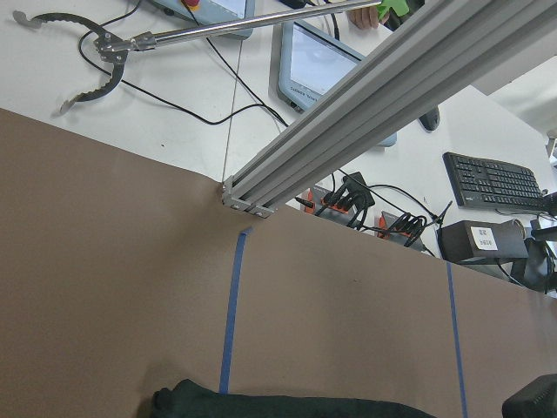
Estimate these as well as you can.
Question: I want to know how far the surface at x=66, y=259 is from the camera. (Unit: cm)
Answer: 38.0 cm.

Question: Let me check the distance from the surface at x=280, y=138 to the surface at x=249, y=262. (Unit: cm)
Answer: 16.3 cm.

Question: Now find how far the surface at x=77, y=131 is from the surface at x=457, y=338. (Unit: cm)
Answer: 64.1 cm.

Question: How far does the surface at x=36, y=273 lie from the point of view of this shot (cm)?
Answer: 36.2 cm.

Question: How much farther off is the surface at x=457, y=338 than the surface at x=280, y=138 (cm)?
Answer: 24.7 cm.

